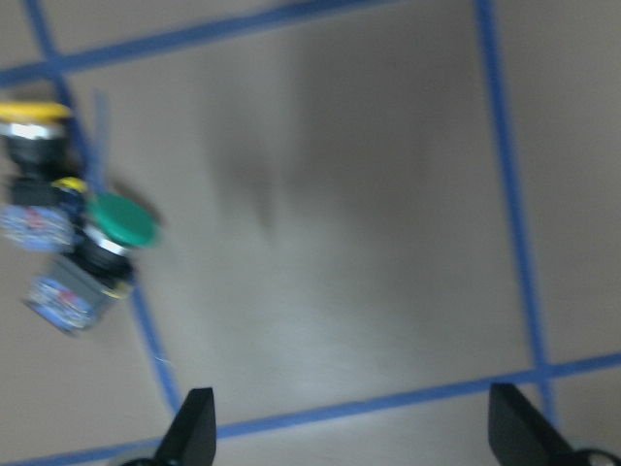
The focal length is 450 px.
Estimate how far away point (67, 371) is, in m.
0.30
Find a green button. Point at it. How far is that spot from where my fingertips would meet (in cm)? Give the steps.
Where the fingertips would meet: at (348, 396), depth ≈ 16.0 cm
Green button: at (121, 218), depth ≈ 26.9 cm
Ahead = object depth − fingertip depth = 26.9 − 16.0 = 10.9 cm
Right of the fingertips ≈ -12.7 cm
Down from the fingertips ≈ -6.7 cm
Straight-line distance = √(ahead² + right² + down²) = √(10.9² + (-12.7)² + (-6.7)²) = 18.0 cm
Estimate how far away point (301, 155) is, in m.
0.26
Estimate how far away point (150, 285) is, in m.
0.28
